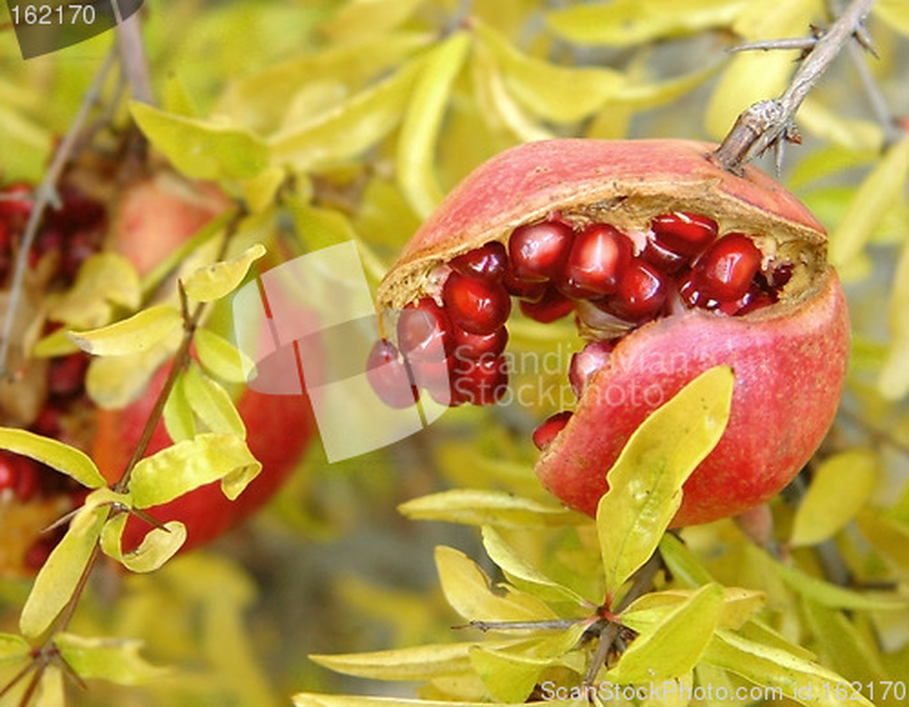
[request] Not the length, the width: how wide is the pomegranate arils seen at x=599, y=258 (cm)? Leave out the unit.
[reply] 1.0
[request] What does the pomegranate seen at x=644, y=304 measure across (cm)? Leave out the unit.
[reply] 7.8
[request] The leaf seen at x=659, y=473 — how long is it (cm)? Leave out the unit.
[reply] 4.2
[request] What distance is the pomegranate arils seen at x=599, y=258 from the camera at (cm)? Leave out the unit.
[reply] 31.5
